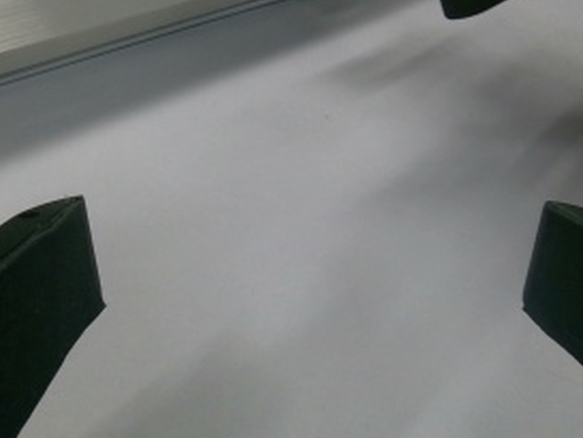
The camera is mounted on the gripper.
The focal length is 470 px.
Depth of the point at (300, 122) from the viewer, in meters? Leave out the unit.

0.217

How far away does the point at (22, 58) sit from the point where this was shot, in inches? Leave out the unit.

7.7

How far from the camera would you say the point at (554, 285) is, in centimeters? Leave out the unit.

8.9

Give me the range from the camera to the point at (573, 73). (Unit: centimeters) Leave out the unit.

29.6

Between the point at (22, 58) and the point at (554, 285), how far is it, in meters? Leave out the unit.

0.212

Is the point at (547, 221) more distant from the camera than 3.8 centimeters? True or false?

True.

